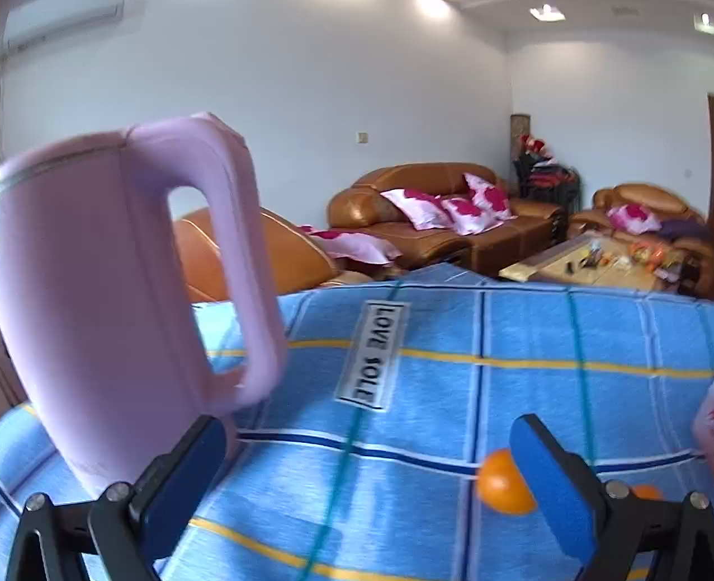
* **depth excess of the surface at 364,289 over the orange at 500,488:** 166mm
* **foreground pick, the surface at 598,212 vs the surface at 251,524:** the surface at 251,524
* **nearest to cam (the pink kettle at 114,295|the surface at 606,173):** the pink kettle at 114,295
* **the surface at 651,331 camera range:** 209mm
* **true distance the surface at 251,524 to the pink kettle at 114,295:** 140mm
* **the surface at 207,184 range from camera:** 141mm
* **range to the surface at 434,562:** 123mm
